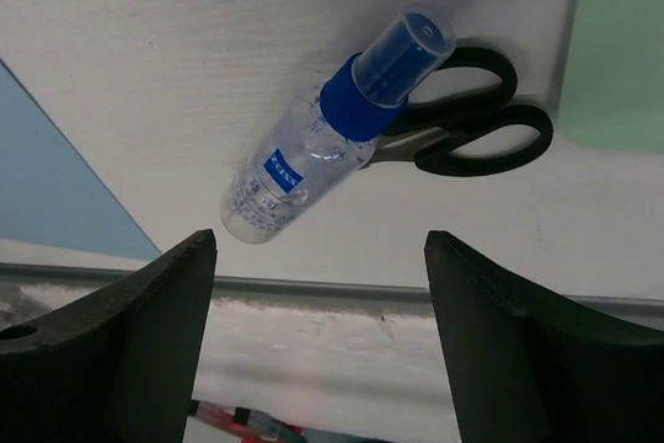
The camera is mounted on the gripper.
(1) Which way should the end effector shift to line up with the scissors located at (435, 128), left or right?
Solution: Pretty sure it's right.
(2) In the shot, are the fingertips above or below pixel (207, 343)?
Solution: In the shot, the fingertips are above pixel (207, 343).
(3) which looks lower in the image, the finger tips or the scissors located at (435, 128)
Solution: In the image, the finger tips appear lower than the scissors located at (435, 128).
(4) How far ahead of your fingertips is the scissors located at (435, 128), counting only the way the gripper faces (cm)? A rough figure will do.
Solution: About 4 centimeters along the axis.
